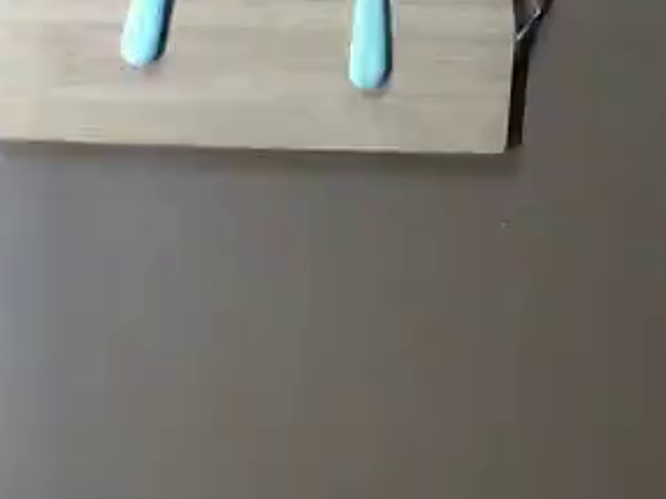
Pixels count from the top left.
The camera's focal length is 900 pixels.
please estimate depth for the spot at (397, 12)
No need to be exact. 54 centimeters
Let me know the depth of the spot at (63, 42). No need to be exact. 53 centimeters
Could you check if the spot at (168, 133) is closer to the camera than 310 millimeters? no
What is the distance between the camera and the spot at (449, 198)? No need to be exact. 58 centimeters
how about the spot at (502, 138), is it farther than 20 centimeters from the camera yes
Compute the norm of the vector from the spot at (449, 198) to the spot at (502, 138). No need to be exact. 5 centimeters
